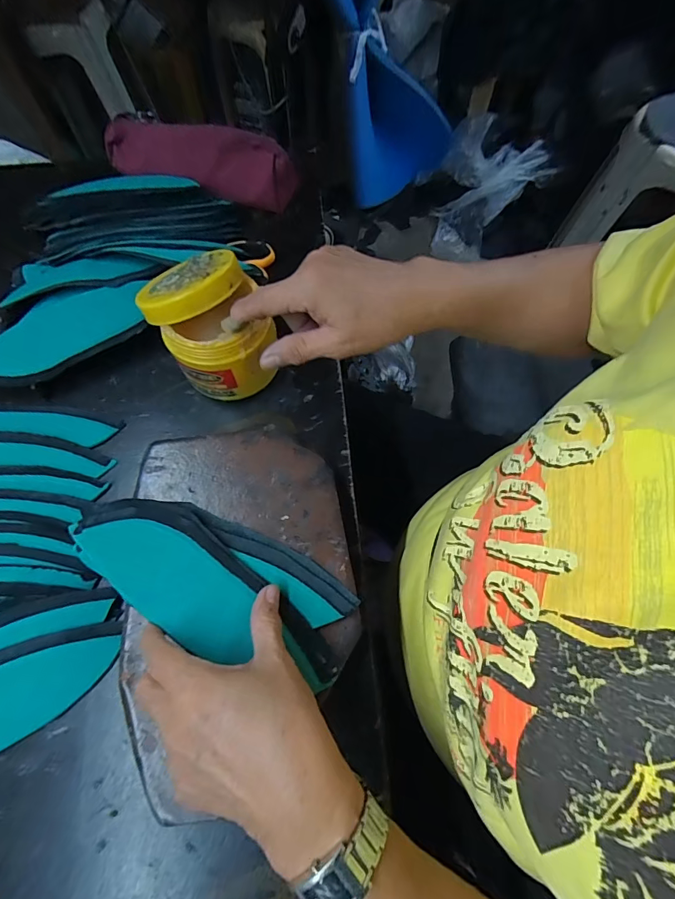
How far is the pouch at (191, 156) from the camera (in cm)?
50.5
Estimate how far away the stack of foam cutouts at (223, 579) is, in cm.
30.7
